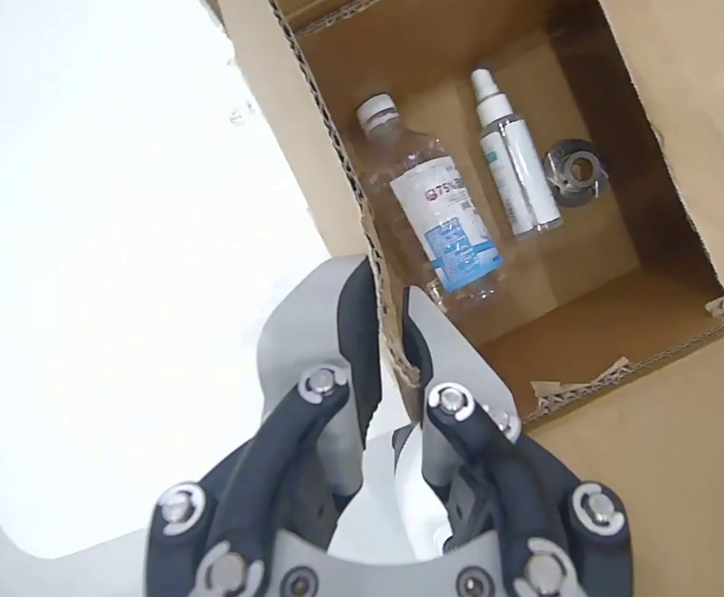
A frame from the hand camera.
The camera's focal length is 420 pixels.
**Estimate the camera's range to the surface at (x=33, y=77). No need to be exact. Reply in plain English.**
In camera coordinates, the surface at (x=33, y=77) has a depth of 32 centimeters.

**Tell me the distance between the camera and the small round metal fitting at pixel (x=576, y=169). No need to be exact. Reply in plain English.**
The z-distance from the camera to the small round metal fitting at pixel (x=576, y=169) is 28 centimeters.

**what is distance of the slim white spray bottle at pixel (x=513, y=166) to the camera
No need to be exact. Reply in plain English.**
In camera coordinates, the slim white spray bottle at pixel (x=513, y=166) has a depth of 26 centimeters.

